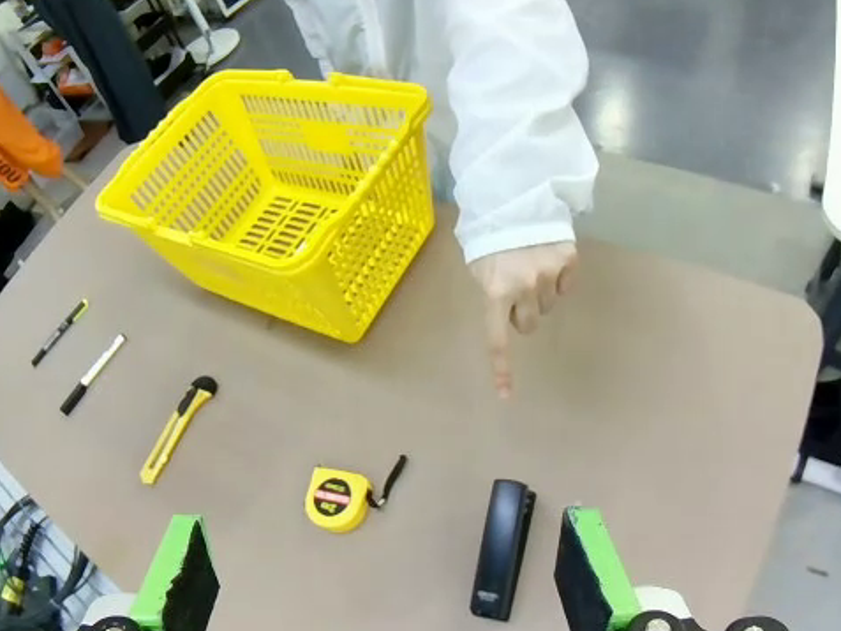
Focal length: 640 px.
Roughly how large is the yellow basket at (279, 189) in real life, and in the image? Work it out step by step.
Physical size ≈ 29.8 cm
Edges: (214, 291), (354, 79)
Size in pixels = √((354 − 214)² + (291 − 79)²) = 254 px
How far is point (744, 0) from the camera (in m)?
2.359
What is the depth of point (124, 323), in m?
0.849
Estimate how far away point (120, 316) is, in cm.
85.8
